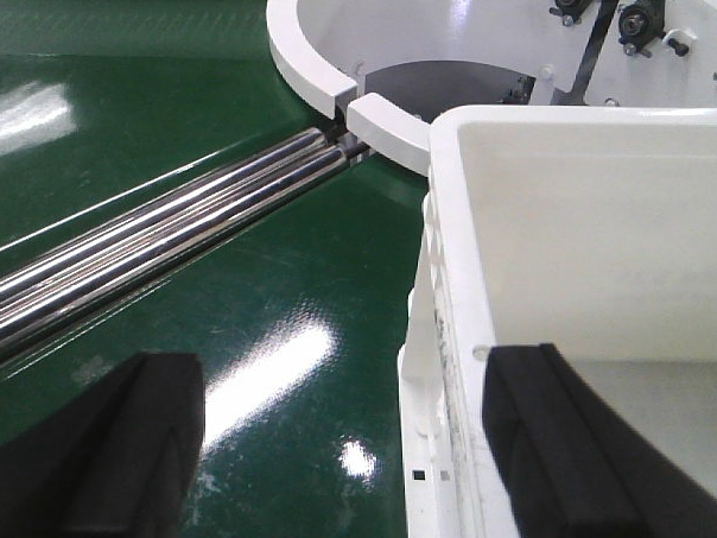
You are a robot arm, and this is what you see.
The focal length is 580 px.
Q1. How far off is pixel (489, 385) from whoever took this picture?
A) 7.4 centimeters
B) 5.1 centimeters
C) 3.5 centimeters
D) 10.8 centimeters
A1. D

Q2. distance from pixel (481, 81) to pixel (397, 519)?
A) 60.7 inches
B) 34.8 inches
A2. B

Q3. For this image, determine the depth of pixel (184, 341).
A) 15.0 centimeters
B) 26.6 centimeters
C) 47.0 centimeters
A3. C

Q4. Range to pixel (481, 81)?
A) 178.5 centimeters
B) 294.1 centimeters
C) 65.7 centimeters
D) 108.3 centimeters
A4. D

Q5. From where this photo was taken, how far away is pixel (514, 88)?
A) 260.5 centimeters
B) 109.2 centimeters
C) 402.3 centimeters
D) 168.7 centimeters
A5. B

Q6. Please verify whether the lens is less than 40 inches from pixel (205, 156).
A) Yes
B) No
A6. A

